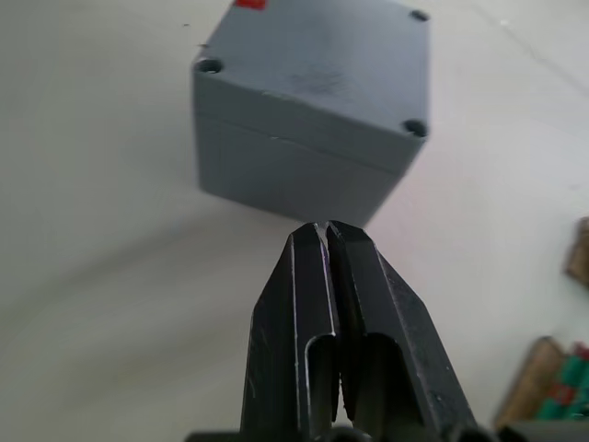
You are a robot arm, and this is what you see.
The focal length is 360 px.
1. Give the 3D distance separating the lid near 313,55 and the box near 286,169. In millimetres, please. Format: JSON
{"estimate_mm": 37}
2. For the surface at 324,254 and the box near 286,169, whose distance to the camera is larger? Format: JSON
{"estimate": "box near 286,169"}
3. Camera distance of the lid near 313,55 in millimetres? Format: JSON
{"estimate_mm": 112}
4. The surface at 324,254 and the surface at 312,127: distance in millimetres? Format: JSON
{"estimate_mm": 42}
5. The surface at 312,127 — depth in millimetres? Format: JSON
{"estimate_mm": 106}
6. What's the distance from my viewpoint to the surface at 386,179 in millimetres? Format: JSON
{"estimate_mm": 118}
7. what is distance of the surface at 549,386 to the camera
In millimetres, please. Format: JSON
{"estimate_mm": 130}
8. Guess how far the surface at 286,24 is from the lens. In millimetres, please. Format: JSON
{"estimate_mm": 120}
